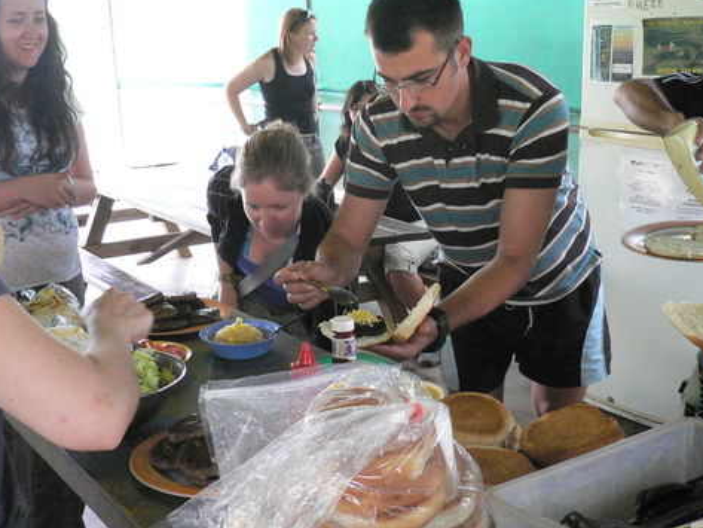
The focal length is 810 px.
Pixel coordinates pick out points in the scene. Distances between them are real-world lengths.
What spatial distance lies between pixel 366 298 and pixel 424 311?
97.0 inches

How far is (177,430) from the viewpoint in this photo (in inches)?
61.9

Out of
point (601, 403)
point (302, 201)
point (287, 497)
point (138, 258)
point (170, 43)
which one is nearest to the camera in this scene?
point (287, 497)

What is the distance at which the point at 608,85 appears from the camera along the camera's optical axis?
369 cm

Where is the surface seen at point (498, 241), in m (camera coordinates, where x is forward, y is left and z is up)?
(2.21, -0.40, 0.06)

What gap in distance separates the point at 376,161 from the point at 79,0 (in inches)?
380

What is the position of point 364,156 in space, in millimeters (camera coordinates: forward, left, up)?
(2388, -39, 316)

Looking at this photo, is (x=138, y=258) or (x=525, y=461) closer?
(x=525, y=461)

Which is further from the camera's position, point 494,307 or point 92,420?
point 494,307

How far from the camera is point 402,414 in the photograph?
3.67ft

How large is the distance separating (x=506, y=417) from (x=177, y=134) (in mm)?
8975

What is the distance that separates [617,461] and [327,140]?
6338mm

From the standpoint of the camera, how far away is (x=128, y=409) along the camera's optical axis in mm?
1114

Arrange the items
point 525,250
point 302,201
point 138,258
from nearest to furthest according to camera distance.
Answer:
point 525,250 → point 302,201 → point 138,258

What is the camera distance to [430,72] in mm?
1987

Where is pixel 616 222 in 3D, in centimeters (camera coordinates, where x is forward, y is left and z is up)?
(379, -123, 19)

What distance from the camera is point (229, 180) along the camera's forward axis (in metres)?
3.13

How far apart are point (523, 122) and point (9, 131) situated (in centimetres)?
162

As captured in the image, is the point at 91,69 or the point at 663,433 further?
the point at 91,69

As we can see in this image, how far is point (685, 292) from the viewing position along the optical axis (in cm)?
356

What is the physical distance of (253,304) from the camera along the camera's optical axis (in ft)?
9.77

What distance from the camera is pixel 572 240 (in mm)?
2429

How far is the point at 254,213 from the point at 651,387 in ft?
7.02
